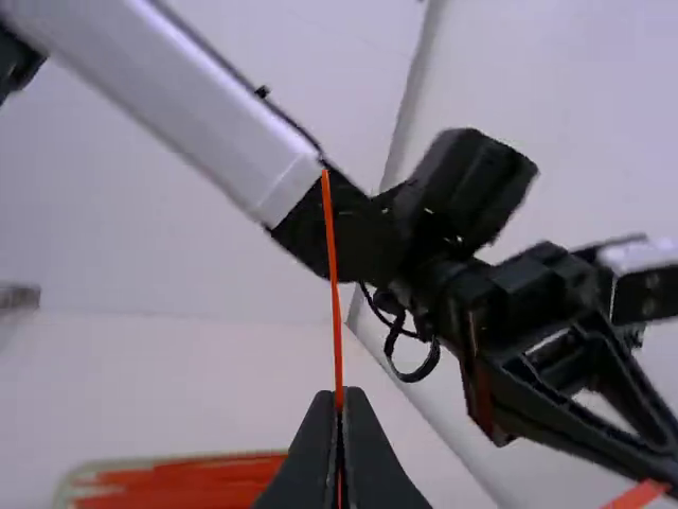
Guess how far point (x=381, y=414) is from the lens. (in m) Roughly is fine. 0.67
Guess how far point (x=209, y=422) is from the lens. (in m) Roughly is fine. 0.55
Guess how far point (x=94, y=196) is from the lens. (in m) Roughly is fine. 0.71
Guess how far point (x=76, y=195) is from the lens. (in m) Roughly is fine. 0.70
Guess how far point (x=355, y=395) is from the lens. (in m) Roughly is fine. 0.09
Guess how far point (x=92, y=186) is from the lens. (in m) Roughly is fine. 0.71
